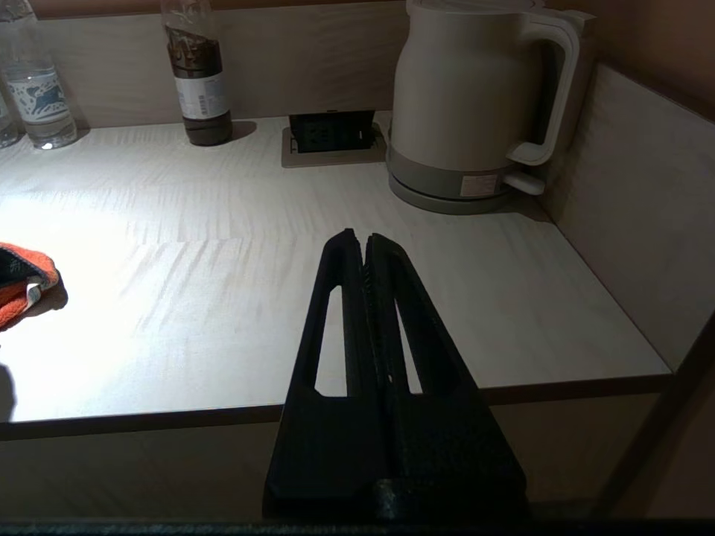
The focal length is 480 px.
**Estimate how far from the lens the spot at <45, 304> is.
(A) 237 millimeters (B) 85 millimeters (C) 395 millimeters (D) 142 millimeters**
(C)

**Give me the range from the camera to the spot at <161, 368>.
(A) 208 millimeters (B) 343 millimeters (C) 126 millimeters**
(B)

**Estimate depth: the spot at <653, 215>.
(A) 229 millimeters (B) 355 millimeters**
(B)

